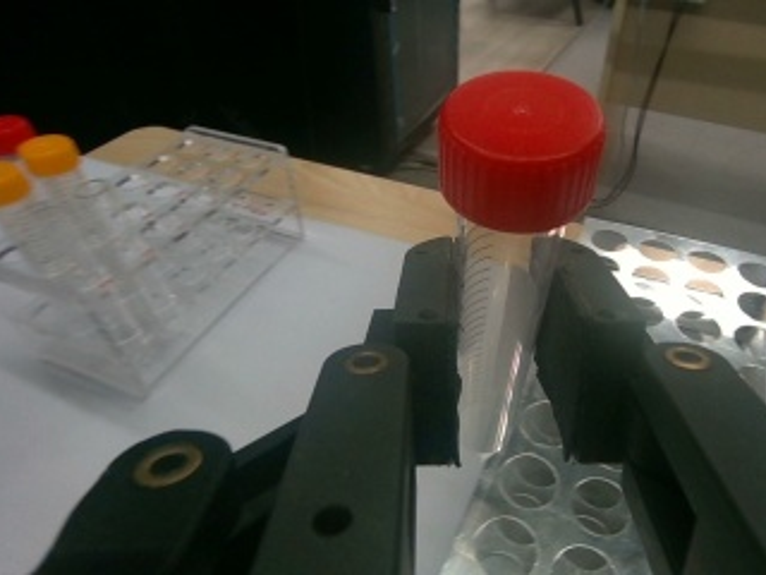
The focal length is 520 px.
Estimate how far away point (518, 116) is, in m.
0.061
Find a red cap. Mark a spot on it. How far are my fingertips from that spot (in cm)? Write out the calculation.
Where the fingertips would meet: pixel (500, 317), depth ≈ 11.2 cm
Red cap: pixel (520, 120), depth ≈ 6.1 cm
Ahead = object depth − fingertip depth = 6.1 − 11.2 = -5.1 cm
Right of the fingertips ≈ -0.2 cm
Down from the fingertips ≈ -2.6 cm
Distance = √(ahead² + right² + down²) = √((-5.1)² + (-0.2)² + (-2.6)²) = 5.7 cm
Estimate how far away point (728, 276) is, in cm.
24.4
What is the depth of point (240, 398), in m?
0.278
